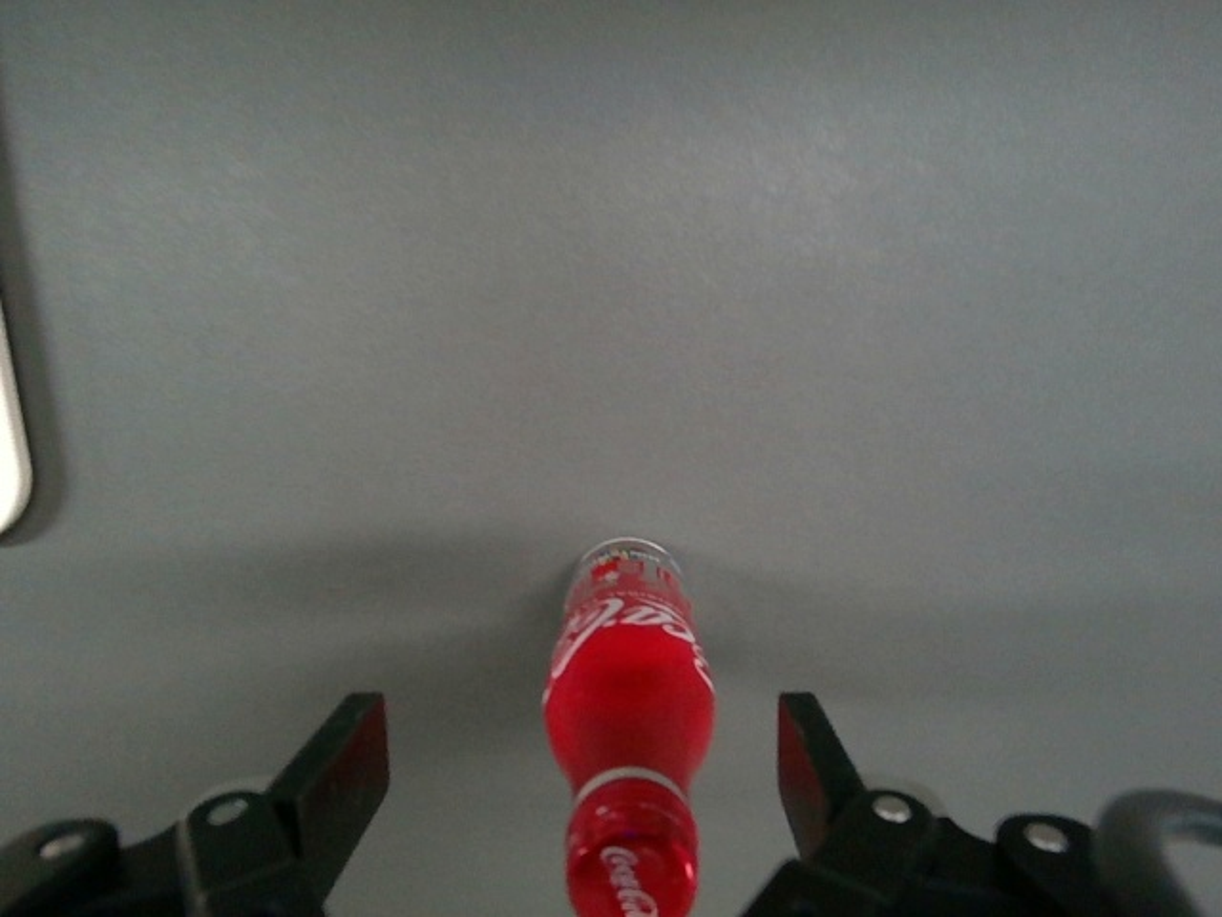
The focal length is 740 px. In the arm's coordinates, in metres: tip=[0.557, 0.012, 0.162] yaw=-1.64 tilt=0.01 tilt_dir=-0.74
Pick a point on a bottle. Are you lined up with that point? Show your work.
Bottle: pixel (631, 686)
Where the gripper would land: (597, 534)
Error right in the image ≈ 0.013 m
Error up in the image ≈ -0.011 m
Image right, in the arm's axes = (cos(yaw), sin(yaw)) = (cos(-1.64), sin(-1.64)) = (-0.069, -0.998)
Image up, in the arm's axes = (-sin(yaw), cos(yaw)) = (0.998, -0.069)
Move = error right × image right + error up × image up = 0.013 × (-0.069, -0.998) + (-0.011) × (0.998, -0.069) = (-0.012, -0.012) m
Goal = tip + move = (0.557, 0.012) + (-0.012, -0.012) = (0.545, 0.000) m
Distance to move = √((-0.012)² + (-0.012)²) = 0.017 m
Lined up (within 0.02 m)? 0.017 < 0.02, so yes
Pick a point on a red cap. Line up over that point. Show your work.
Red cap: pixel (631, 830)
Where the gripper would land: (597, 534)
Error right in the image ≈ 0.012 m
Error up in the image ≈ -0.018 m
Image right, in the arm's axes = (cos(yaw), sin(yaw)) = (cos(-1.64), sin(-1.64)) = (-0.069, -0.998)
Image up, in the arm's axes = (-sin(yaw), cos(yaw)) = (0.998, -0.069)
Move = error right × image right + error up × image up = 0.012 × (-0.069, -0.998) + (-0.018) × (0.998, -0.069) = (-0.019, -0.011) m
Goal = tip + move = (0.557, 0.012) + (-0.019, -0.011) = (0.538, 0.001) m
Distance to move = √((-0.019)² + (-0.011)²) = 0.022 m
Lined up to begin with (within 0.02 m)? 0.022 ≥ 0.02, so no
